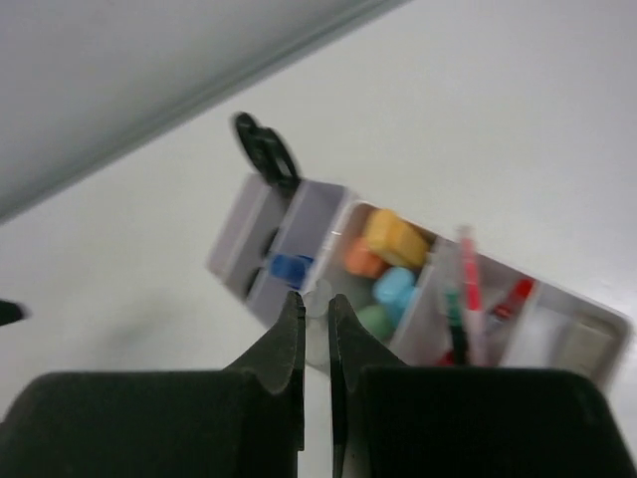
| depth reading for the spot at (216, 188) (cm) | 45.7 |
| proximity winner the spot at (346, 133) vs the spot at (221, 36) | spot at (346, 133) |
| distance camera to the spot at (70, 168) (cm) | 66.5 |
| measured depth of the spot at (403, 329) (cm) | 19.9 |
